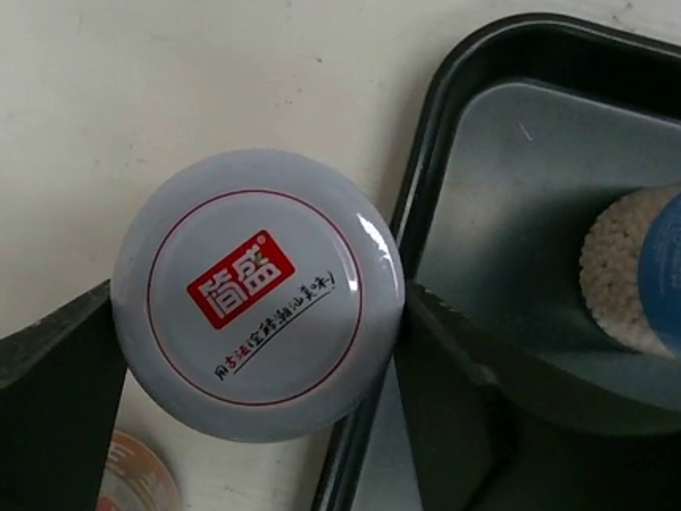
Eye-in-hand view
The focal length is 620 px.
At what distance from the camera does the spot at 554,219 appear? Measure in mm. No need to be exact.
228
I need to know if the spot at 491,429 is closer than 45 mm to the camera.
no
Please report the distance between the lens and the spot at 11,119. Measure in mm. No need to be exact.
212
Of the two, the spot at 70,265 and the spot at 288,218, which one is farther back?
spot at 70,265
